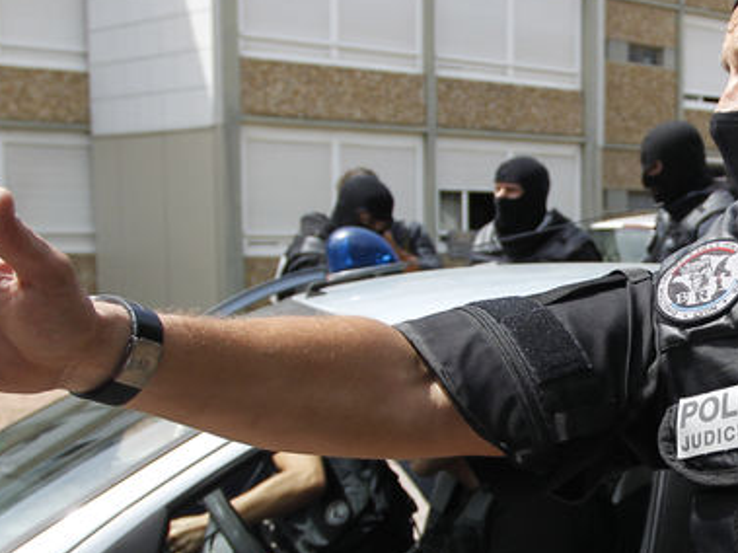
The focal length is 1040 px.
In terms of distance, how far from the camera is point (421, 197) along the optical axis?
665 inches

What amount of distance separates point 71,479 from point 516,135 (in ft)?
53.0

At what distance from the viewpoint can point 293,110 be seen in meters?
15.5

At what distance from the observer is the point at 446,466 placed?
2.26 m

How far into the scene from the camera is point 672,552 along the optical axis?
1.94 m

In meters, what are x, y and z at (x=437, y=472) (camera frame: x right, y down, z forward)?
(0.15, 0.43, 2.29)

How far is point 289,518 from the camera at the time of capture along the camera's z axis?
2.59 metres

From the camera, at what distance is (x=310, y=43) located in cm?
1562

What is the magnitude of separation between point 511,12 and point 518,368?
56.2 feet

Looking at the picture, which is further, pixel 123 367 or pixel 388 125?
pixel 388 125

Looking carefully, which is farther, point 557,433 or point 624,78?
point 624,78

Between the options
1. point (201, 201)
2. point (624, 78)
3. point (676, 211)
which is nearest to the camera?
point (676, 211)

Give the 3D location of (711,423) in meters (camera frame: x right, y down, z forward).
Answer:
(0.40, 0.17, 1.19)

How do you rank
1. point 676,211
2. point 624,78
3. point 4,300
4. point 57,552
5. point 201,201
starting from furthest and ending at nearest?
point 624,78
point 201,201
point 676,211
point 57,552
point 4,300

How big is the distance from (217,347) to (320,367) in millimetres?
135

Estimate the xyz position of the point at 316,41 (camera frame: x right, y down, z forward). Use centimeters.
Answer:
(-78, -353, 1567)

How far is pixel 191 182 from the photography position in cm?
1529

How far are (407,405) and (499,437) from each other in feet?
0.40

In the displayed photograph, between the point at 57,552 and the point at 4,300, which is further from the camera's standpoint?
the point at 57,552

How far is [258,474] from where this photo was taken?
102 inches

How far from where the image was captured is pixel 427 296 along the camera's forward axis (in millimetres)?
2344

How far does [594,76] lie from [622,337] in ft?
59.1

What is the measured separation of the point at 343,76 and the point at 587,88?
5.05 metres
